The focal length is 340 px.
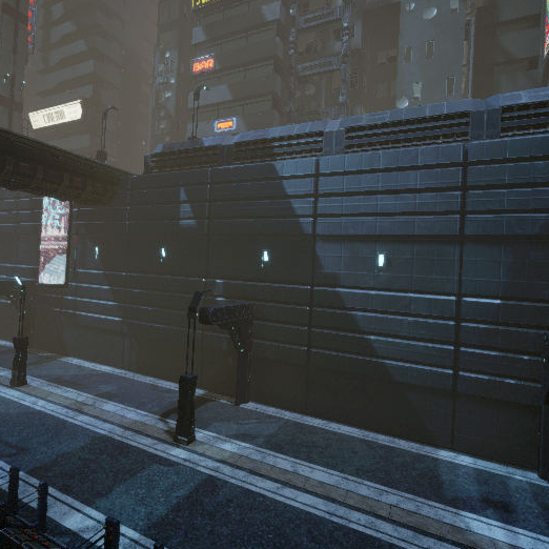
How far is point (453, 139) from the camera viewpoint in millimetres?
13425

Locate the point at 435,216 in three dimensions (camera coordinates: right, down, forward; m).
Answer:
(6.42, -2.34, 13.33)

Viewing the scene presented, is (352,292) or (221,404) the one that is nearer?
(352,292)

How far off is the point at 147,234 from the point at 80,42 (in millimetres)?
37360

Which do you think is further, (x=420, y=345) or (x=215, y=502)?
(x=420, y=345)

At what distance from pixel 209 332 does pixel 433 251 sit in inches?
453

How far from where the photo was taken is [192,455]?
1190cm

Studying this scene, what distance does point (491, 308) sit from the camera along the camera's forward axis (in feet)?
40.9

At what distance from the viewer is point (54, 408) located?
14957 mm

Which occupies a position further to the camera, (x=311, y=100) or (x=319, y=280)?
(x=311, y=100)

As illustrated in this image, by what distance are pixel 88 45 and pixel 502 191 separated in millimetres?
48329

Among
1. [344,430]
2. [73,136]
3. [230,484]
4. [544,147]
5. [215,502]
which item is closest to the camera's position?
[215,502]

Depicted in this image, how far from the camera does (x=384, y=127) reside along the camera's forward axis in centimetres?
1474

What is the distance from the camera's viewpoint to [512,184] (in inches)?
482

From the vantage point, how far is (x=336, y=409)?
15.2 m

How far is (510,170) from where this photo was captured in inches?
482

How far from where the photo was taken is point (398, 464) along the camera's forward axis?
1206cm

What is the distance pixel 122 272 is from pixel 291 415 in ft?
43.4

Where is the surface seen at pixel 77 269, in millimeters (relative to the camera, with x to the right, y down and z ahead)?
(-13272, -354, 22636)

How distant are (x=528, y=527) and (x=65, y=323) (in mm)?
25704

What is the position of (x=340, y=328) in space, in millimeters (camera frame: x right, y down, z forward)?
(2912, 2368, 14943)

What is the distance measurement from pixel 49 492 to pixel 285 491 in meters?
6.70

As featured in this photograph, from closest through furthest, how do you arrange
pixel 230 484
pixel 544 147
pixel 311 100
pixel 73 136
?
pixel 230 484 < pixel 544 147 < pixel 311 100 < pixel 73 136
